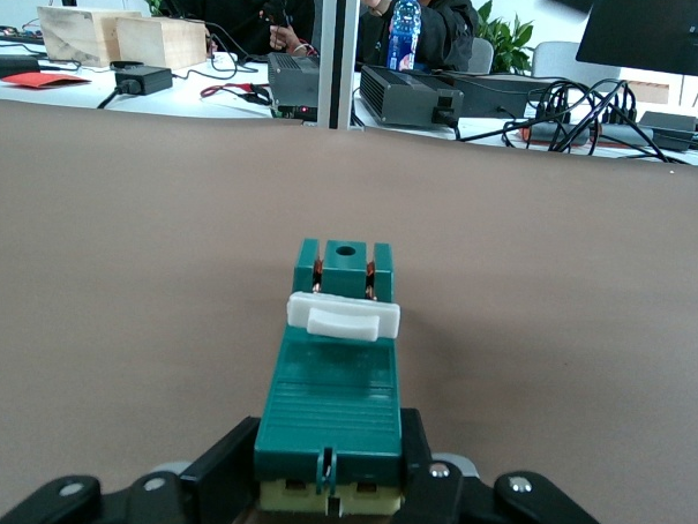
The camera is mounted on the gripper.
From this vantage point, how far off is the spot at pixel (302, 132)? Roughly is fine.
22 inches

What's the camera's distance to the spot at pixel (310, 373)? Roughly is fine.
6 inches

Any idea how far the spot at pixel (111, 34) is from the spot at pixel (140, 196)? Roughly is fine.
29 inches

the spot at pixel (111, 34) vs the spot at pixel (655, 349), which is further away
the spot at pixel (111, 34)

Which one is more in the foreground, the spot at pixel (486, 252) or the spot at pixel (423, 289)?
the spot at pixel (423, 289)

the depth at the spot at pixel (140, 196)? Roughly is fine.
13 inches

